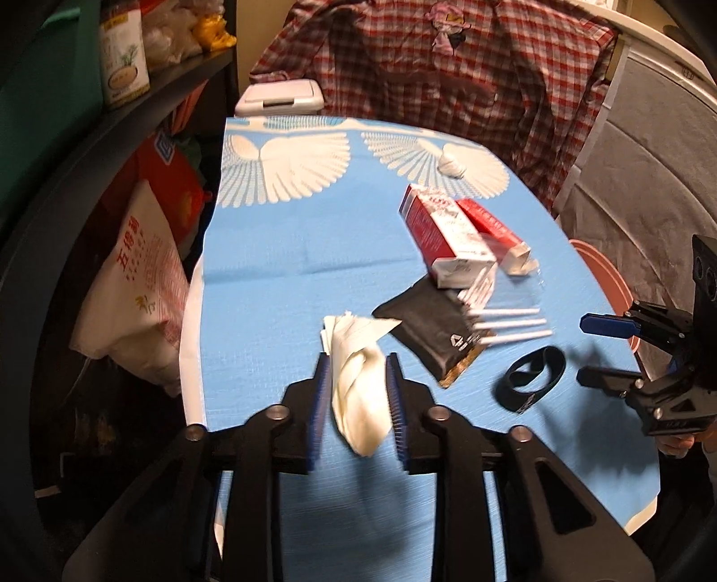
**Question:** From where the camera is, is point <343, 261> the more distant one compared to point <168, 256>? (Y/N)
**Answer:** N.

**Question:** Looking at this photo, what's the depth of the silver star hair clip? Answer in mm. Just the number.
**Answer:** Can't see any silver star hair clip.

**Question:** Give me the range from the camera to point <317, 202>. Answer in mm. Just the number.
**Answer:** 293

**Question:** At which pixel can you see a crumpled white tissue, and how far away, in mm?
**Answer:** <358, 394>, 164 mm

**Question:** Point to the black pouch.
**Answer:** <430, 331>

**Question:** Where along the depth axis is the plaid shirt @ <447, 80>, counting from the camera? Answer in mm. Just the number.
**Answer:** 519

